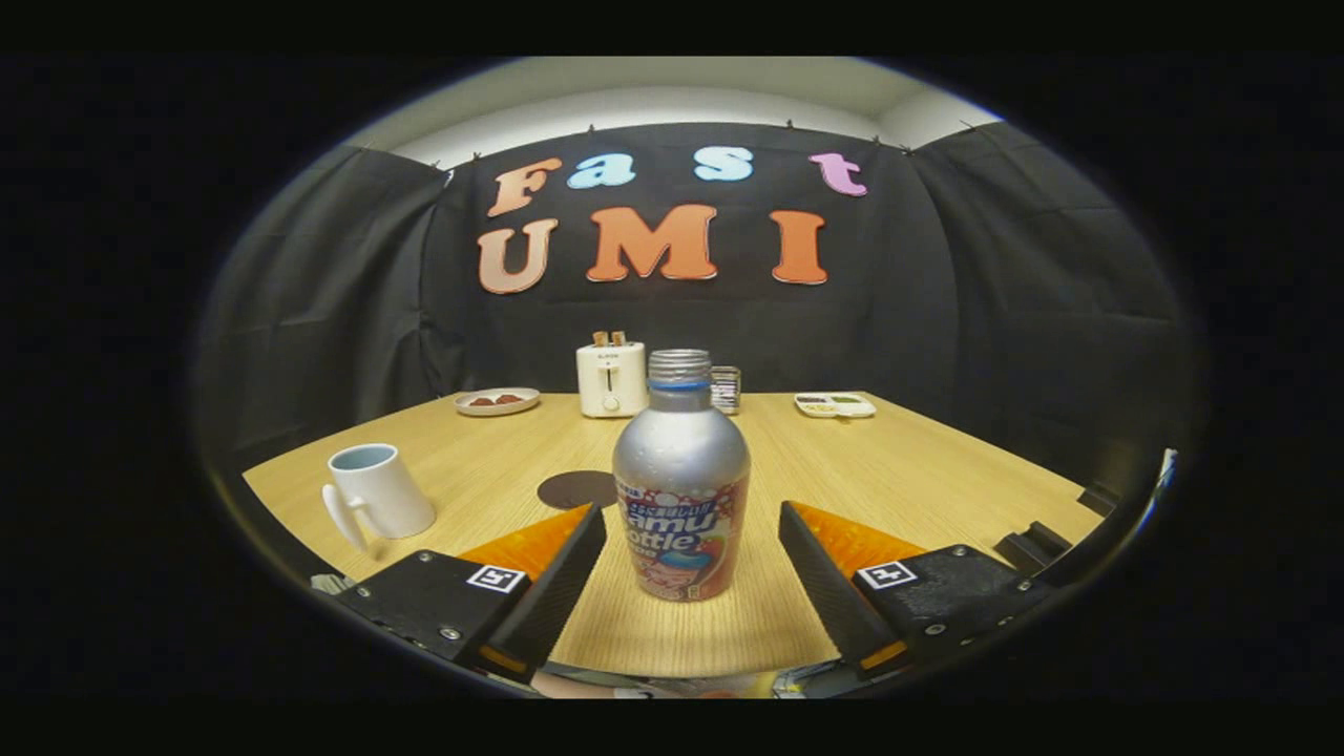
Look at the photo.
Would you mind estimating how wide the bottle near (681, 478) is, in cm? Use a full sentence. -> The breadth of the bottle near (681, 478) is about 6.6 centimetres.
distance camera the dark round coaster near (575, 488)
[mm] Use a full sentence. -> The depth of the dark round coaster near (575, 488) is 370 millimetres.
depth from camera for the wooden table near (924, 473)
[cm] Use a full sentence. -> Measured from the camera, the wooden table near (924, 473) is 35.5 centimetres away.
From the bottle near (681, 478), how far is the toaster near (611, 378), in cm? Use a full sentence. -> The toaster near (611, 378) lies at a distance from the bottle near (681, 478) of about 48.2 centimetres.
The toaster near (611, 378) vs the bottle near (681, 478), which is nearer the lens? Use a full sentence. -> Between the toaster near (611, 378) and the bottle near (681, 478), the one that comes first in depth is the bottle.
